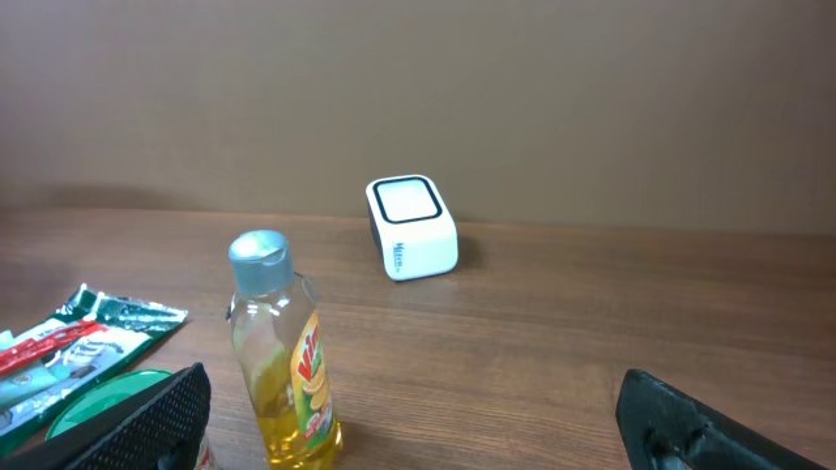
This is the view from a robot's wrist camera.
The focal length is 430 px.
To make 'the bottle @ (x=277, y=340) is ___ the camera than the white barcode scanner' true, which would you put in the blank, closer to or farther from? closer to
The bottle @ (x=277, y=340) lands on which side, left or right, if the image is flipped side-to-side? right
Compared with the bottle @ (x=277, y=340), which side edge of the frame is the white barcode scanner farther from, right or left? left
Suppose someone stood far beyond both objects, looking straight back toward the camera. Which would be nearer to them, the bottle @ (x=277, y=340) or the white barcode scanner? the white barcode scanner
